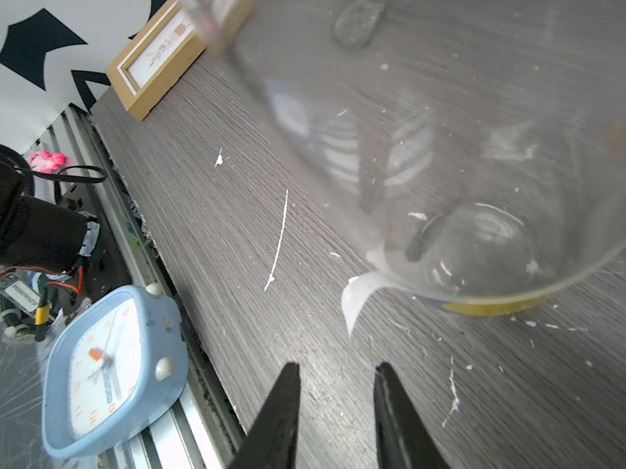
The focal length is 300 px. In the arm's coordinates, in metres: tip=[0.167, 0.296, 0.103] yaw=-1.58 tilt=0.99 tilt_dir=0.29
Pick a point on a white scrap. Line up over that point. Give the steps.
White scrap: at (287, 189)
Where the gripper would land: (408, 371)
Error right in the picture ≈ -0.088 m
Error up in the picture ≈ 0.124 m
Picture right, in the arm's axes = (cos(yaw), sin(yaw)) = (cos(-1.58), sin(-1.58)) = (-0.009, -1.000)
Picture up, in the arm's axes = (-sin(yaw), cos(yaw)) = (1.000, -0.009)
Move = error right · picture right + error up · picture up = -0.088 · (-0.009, -1.000) + 0.124 · (1.000, -0.009) = (0.125, 0.087) m
Target = tip + move = (0.167, 0.296) + (0.125, 0.087) = (0.292, 0.383) m
Distance to move = √(0.125² + 0.087²) = 0.152 m
Lined up already (within 0.02 m)? 0.152 ≥ 0.02, so no
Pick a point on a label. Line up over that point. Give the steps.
Label: at (20, 293)
Where the gripper would land: (408, 371)
Error right in the picture ≈ -0.368 m
Error up in the picture ≈ 0.058 m
Picture right, in the arm's axes = (cos(yaw), sin(yaw)) = (cos(-1.58), sin(-1.58)) = (-0.009, -1.000)
Picture up, in the arm's axes = (-sin(yaw), cos(yaw)) = (1.000, -0.009)
Move = error right · picture right + error up · picture up = -0.368 · (-0.009, -1.000) + 0.058 · (1.000, -0.009) = (0.061, 0.367) m
Target = tip + move = (0.167, 0.296) + (0.061, 0.367) = (0.228, 0.663) m
Distance to move = √(0.061² + 0.367²) = 0.372 m
Lined up already (within 0.02 m)? 0.372 ≥ 0.02, so no
